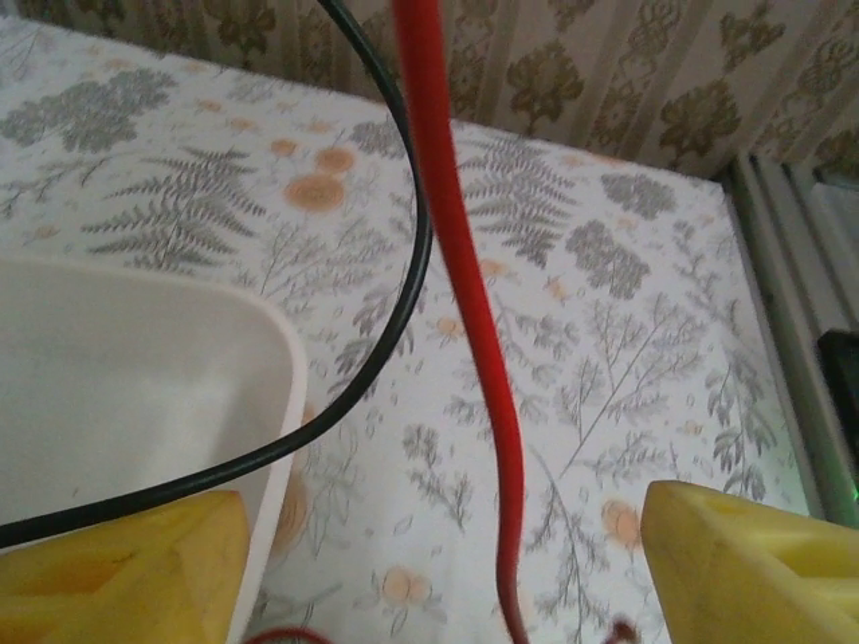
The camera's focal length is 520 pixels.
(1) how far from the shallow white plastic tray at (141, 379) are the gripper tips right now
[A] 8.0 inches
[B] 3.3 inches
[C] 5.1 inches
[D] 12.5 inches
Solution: [A] 8.0 inches
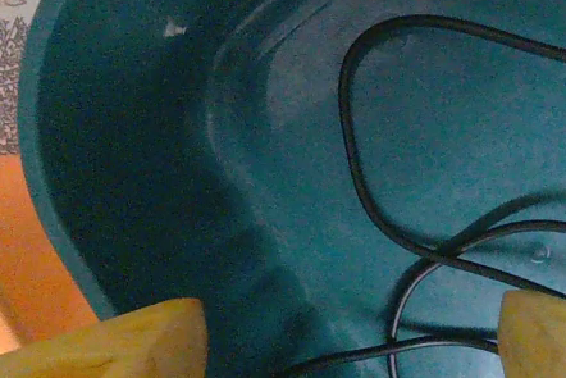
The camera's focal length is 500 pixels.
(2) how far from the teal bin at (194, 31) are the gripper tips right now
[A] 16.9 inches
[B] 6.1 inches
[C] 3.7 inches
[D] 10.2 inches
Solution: [C] 3.7 inches
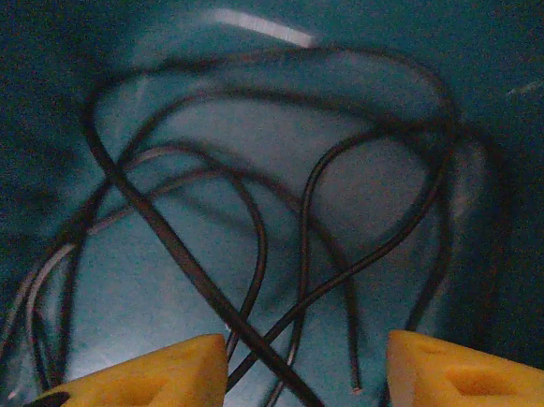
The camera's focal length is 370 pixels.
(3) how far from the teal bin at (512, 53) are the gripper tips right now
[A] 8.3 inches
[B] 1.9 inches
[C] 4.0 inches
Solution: [C] 4.0 inches
